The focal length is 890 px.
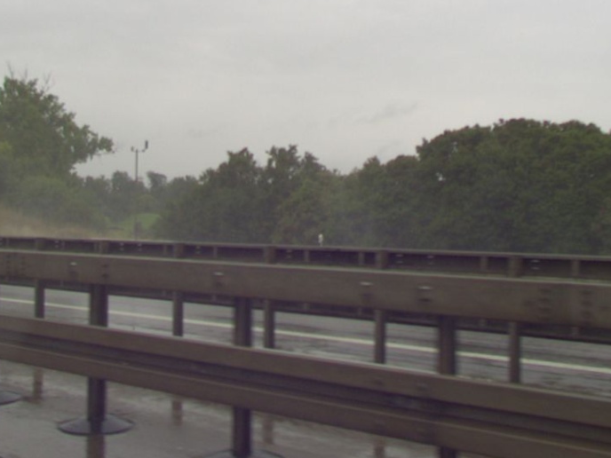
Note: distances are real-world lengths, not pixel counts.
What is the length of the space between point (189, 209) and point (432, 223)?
1147 centimetres

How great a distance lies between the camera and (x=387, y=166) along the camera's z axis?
33760 mm

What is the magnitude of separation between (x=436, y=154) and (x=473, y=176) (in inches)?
61.8

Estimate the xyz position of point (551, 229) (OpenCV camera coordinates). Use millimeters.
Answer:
(7654, -23, 28365)

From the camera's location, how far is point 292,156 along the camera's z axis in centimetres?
3710

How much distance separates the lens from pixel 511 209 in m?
29.1

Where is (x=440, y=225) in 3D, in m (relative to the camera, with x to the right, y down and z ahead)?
(4.50, -0.15, 30.40)

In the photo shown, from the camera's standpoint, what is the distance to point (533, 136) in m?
30.5

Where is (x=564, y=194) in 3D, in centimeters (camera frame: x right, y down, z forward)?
(806, -106, 2839)

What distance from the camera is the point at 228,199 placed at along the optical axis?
1437 inches

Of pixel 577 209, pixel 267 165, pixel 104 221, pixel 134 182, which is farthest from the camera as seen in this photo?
pixel 104 221

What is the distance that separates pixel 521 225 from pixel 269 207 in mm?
11280

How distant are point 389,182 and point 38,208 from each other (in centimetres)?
3345

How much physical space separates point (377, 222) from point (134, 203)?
640 inches

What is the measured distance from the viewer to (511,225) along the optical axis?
29.2 metres

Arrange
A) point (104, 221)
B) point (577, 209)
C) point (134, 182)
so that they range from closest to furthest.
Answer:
1. point (577, 209)
2. point (134, 182)
3. point (104, 221)

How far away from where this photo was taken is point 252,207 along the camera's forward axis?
1401 inches

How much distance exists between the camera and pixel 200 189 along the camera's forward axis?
124 ft

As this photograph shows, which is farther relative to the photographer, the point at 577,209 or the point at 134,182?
the point at 134,182

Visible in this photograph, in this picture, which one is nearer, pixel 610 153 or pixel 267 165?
pixel 610 153

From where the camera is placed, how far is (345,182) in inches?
1350

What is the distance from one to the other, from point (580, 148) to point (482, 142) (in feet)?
10.8

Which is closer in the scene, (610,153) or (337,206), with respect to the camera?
(610,153)
